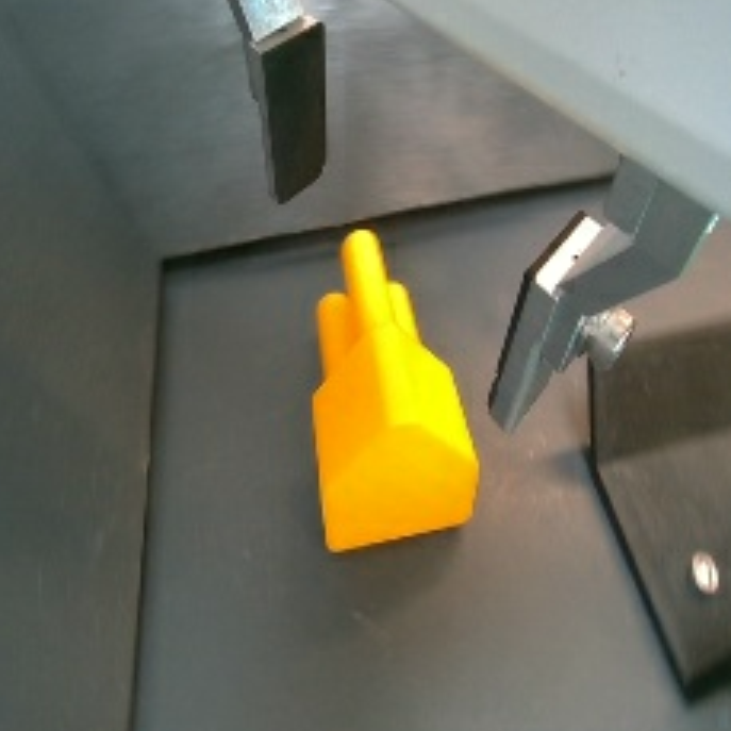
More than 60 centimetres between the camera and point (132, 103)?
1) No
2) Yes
1
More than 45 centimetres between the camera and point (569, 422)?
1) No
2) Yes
1
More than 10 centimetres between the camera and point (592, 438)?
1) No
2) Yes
2
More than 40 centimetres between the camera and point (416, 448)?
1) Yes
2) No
2
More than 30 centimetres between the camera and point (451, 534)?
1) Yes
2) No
2
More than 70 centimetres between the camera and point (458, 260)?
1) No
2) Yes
1
